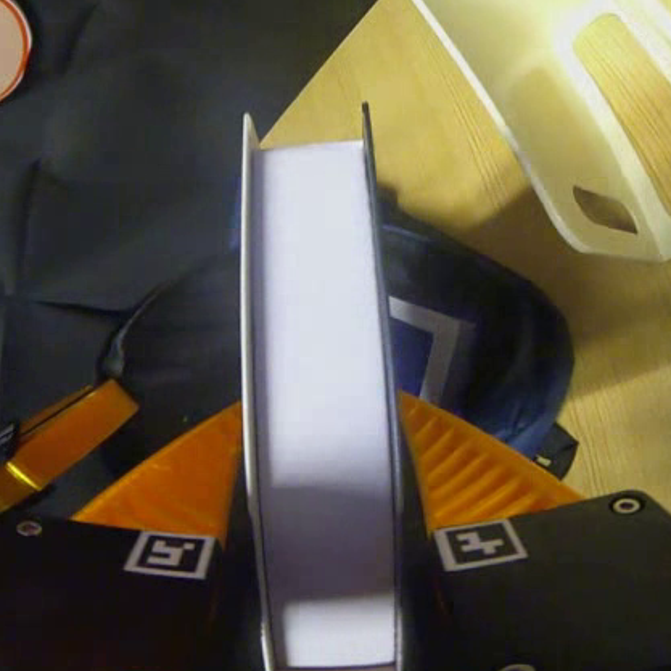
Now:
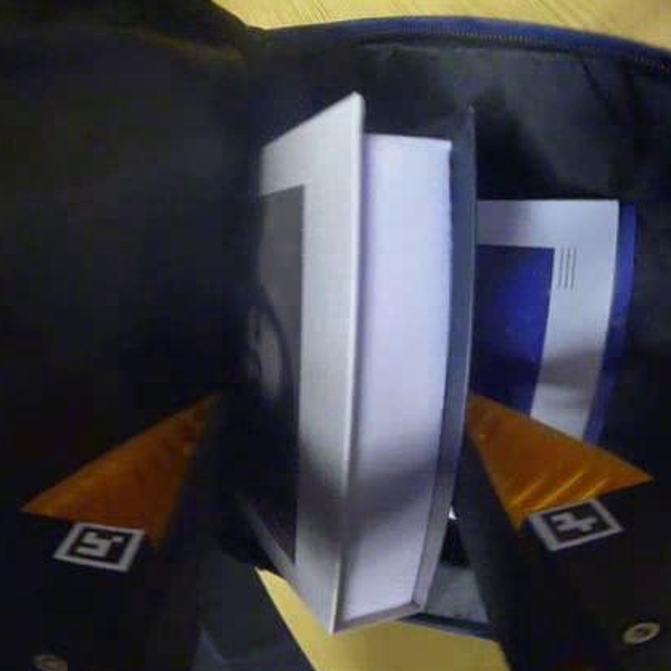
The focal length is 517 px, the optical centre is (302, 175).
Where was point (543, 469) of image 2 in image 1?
on the gripper
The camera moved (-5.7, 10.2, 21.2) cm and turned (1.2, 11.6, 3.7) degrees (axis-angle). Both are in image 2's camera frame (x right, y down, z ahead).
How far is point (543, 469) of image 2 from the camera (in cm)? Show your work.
Match in image 1: it moves with the camera, so can't triangulate
Depth ≈ 7.4 cm
